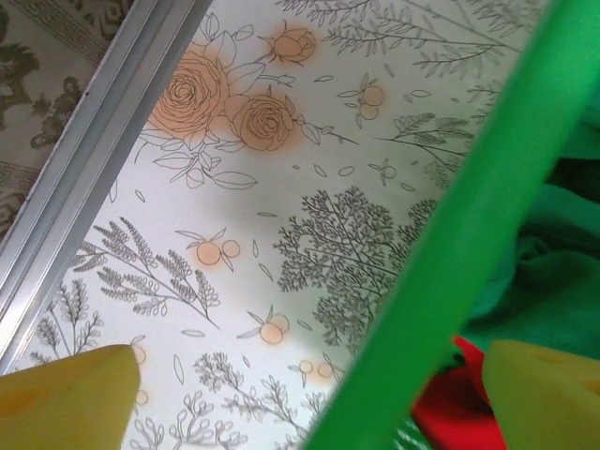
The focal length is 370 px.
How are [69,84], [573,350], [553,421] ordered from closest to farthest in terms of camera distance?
[553,421]
[573,350]
[69,84]

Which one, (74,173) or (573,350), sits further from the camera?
(74,173)

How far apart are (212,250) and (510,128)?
0.445 feet

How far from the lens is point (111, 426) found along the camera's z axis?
83 millimetres

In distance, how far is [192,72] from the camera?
175 mm

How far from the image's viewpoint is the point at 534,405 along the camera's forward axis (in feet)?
0.244

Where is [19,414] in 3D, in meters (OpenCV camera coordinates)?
(-0.048, 0.032, 0.061)

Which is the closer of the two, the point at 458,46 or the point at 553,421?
the point at 553,421

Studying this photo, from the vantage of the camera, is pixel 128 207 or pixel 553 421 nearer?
pixel 553 421

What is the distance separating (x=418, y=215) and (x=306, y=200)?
0.174 feet

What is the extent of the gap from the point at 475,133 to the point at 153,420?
20.5 centimetres

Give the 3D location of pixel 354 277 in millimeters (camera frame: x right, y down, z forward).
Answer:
(24, 24, 171)

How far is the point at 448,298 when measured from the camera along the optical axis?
0.241 feet

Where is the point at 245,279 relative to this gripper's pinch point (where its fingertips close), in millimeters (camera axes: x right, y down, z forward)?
(-29, -9, 79)

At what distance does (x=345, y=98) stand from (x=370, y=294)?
93 mm

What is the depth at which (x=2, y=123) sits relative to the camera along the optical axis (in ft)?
0.612

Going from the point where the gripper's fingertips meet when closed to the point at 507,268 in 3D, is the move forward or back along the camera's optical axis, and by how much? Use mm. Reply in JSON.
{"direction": "forward", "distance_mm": 36}

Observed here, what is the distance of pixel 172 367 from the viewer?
173 mm

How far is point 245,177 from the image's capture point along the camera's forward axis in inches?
6.84

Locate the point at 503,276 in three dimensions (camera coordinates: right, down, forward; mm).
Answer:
(71, 18, 129)

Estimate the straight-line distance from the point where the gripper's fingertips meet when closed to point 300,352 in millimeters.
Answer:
82

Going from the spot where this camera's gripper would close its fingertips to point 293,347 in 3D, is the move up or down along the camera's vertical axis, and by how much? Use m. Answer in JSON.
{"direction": "down", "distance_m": 0.023}

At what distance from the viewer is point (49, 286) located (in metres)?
0.177

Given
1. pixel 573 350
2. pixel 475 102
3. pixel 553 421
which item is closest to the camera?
pixel 553 421

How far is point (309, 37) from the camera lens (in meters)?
0.173

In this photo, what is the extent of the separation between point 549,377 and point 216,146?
0.502 feet

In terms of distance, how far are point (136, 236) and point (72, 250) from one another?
0.033m
